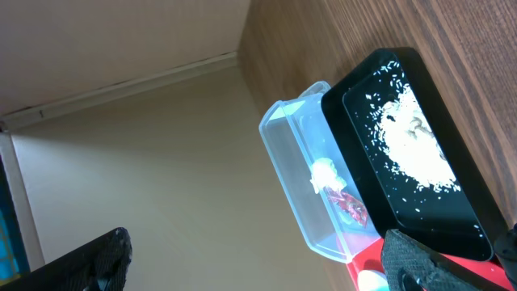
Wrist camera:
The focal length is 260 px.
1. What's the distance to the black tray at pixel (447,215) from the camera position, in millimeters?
Depth: 350mm.
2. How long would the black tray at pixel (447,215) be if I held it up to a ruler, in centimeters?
It's about 29.0cm long.
